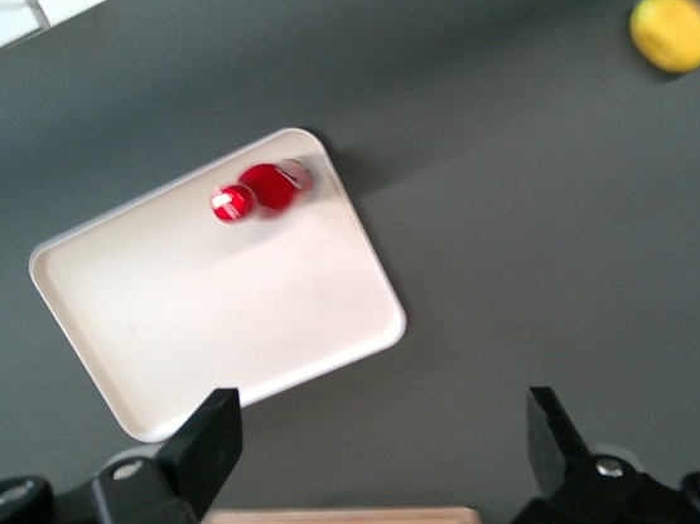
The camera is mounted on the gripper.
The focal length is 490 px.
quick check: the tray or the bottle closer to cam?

The bottle

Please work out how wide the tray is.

37.5 cm

